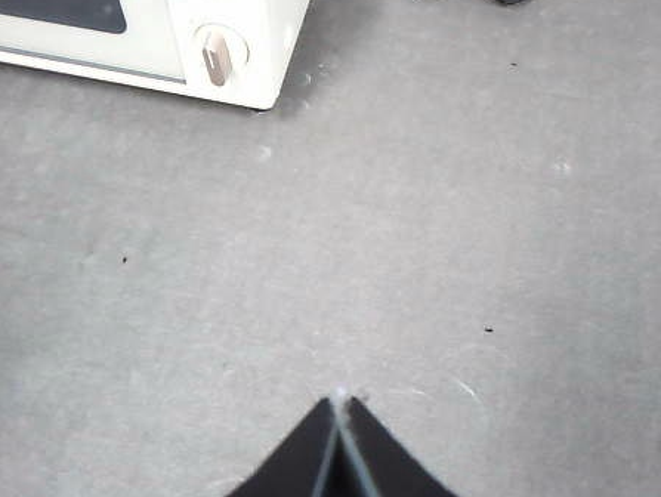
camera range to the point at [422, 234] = 18.4 inches
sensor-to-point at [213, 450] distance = 15.2 inches
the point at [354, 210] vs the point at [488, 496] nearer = the point at [488, 496]
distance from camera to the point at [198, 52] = 17.7 inches
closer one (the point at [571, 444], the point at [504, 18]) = the point at [571, 444]
